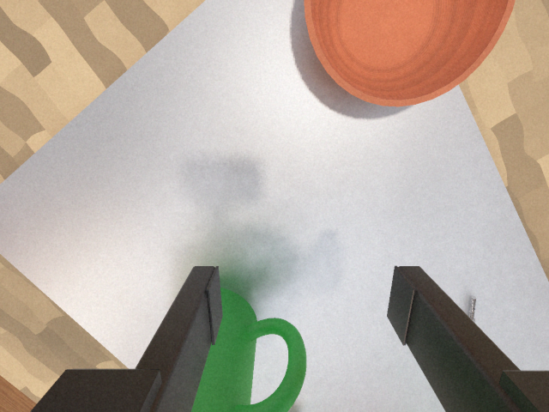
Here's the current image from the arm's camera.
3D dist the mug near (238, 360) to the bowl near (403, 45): 19.6 cm.
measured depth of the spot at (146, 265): 18.7 cm.
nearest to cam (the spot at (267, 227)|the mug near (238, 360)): The mug near (238, 360).
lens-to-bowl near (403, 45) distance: 14.1 cm.
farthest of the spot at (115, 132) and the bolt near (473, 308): The bolt near (473, 308).
